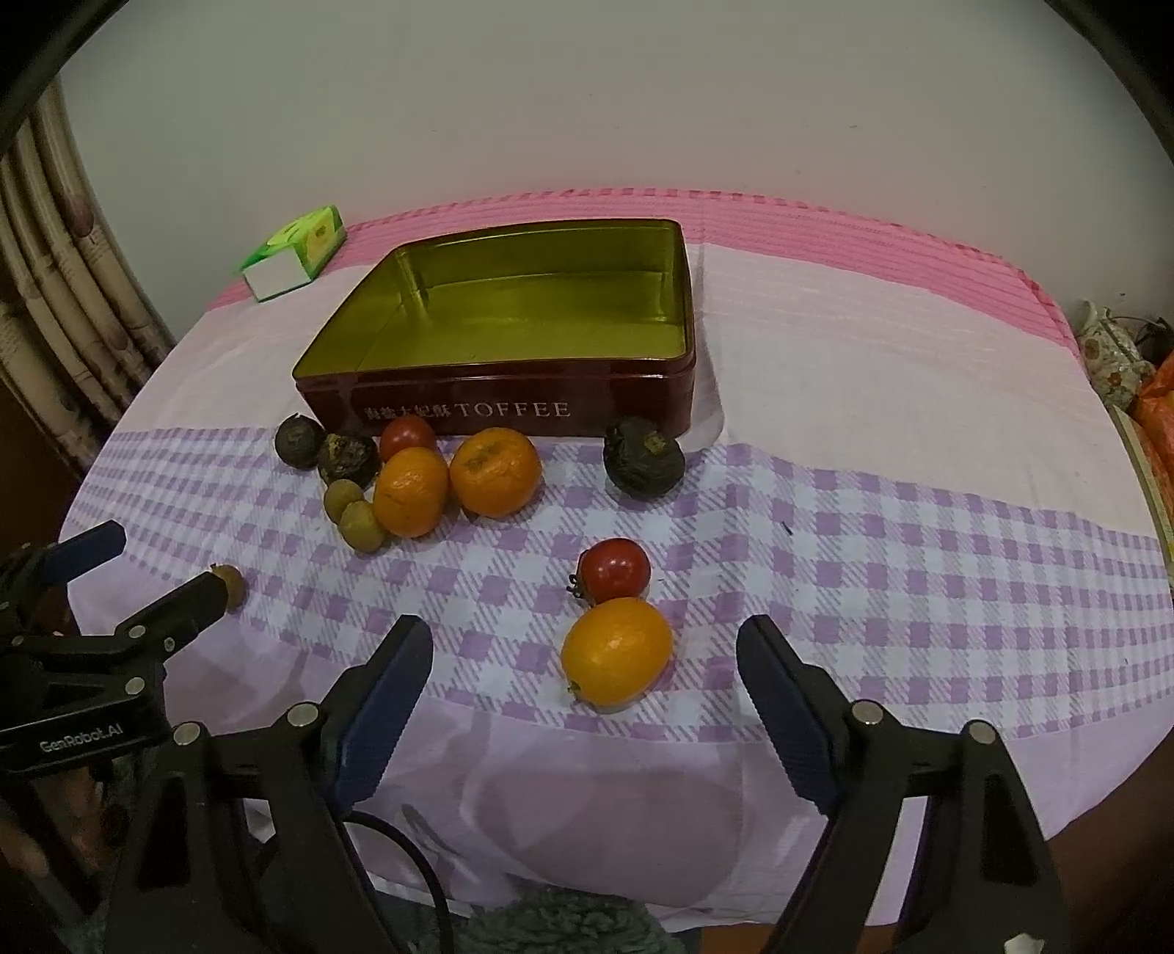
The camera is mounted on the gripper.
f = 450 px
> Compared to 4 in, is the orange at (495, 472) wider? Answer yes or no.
no
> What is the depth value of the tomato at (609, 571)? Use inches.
6.7 in.
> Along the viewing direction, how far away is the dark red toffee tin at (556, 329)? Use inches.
It's 11.7 in away.
